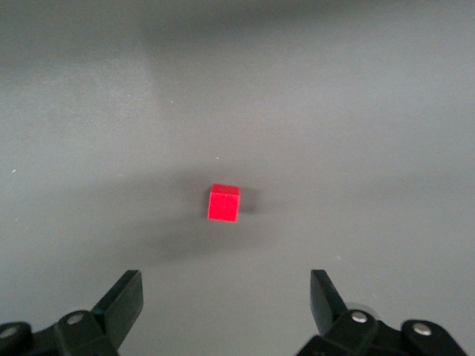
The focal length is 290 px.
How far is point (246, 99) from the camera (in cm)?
34.4
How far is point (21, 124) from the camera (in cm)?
34.9
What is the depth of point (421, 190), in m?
0.375
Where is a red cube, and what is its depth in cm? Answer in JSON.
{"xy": [223, 202], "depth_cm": 34.2}
